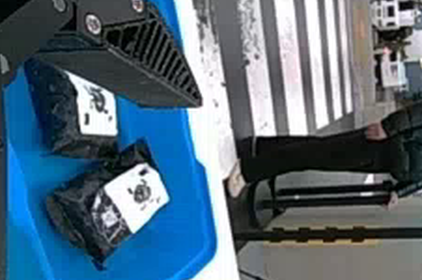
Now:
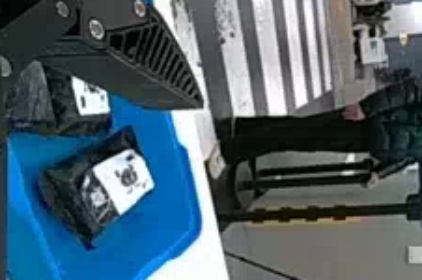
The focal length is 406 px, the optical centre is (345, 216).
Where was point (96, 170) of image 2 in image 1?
[107, 189]
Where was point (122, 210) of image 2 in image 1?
[134, 228]
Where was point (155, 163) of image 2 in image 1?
[171, 176]
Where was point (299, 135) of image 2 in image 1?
[320, 153]
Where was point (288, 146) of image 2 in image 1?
[308, 165]
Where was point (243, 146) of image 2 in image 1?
[263, 164]
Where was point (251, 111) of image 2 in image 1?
[272, 131]
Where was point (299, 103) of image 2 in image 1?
[320, 124]
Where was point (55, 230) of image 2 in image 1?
[62, 248]
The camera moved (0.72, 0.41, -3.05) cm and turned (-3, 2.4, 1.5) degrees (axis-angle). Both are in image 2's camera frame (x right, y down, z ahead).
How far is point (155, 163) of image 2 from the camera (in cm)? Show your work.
Match in image 1: (171, 176)
Lens distortion: small
Corrected for the turn = (171, 176) rotated by (3, -2.4, -1.5) degrees = (148, 158)
Disparity in x = 148 − 155 = -7 px, too small to triangulate
Depth by eye ≈ 49.9 cm
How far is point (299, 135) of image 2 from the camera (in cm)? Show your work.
Match in image 1: (320, 153)
Lens distortion: small
Corrected for the turn = (320, 153) rotated by (3, -2.4, -1.5) degrees = (301, 132)
Disparity in y = 132 − 135 = -3 px, too small to triangulate
Depth by eye ≈ 241.5 cm
